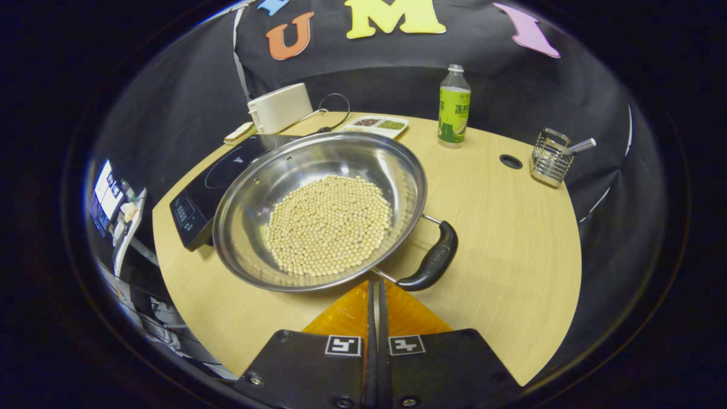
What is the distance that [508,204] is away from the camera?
0.25 meters

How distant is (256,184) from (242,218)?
2.59 inches

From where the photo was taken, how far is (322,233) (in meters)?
0.24

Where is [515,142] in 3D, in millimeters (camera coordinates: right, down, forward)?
(413, -198, 385)

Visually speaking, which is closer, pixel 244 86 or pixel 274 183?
pixel 274 183

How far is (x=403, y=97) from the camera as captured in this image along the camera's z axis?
1.837 ft

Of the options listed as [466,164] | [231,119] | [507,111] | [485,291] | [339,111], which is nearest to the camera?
[485,291]

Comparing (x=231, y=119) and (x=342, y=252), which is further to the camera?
(x=231, y=119)

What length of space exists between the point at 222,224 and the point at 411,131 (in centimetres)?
47.4

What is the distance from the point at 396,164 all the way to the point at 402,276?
0.529ft

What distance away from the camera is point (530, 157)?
31.7 cm

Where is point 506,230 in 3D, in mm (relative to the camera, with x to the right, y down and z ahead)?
(201, 40, 217)

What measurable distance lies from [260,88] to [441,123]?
98.0 centimetres

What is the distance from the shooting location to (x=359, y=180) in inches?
11.35

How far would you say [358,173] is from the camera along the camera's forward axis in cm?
29.4

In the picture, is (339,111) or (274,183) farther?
(339,111)

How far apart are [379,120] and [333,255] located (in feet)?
1.46

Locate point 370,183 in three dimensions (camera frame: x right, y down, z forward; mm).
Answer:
(10, -36, 282)

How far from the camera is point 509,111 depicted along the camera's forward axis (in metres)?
0.41

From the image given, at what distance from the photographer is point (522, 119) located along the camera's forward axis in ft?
1.30

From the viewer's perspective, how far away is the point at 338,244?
227 millimetres

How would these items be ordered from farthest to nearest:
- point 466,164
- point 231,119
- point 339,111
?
point 231,119 > point 339,111 > point 466,164

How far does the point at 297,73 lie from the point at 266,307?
3.033ft
